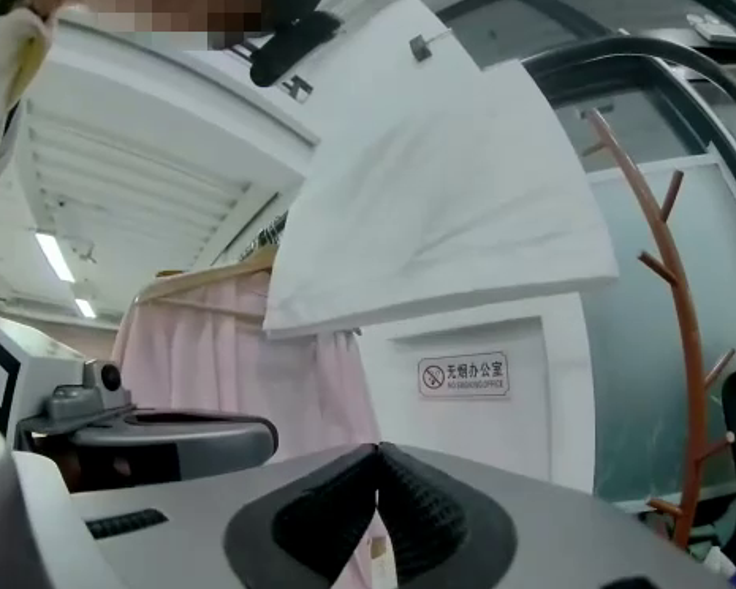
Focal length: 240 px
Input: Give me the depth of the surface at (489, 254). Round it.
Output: 16 cm
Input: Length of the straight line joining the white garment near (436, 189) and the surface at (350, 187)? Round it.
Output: 14 cm
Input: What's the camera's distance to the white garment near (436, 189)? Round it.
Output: 21 cm
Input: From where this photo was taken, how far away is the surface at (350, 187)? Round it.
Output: 32 cm
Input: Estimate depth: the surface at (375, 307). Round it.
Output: 22 cm
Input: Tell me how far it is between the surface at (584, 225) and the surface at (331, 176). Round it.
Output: 34 cm
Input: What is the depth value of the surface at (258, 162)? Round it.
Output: 124 cm
